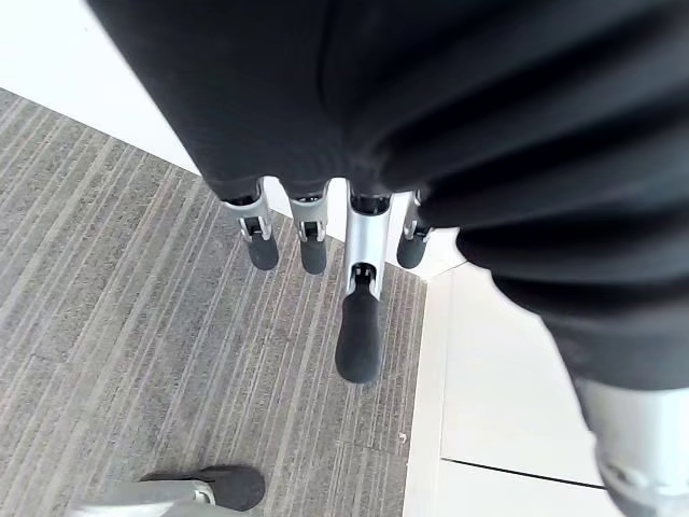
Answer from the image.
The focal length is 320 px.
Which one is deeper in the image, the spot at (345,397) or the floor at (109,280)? the spot at (345,397)
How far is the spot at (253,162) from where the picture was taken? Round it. 8 centimetres
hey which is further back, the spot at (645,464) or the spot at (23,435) the spot at (23,435)
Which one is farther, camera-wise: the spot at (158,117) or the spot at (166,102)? the spot at (158,117)
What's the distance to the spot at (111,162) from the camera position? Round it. 62 centimetres
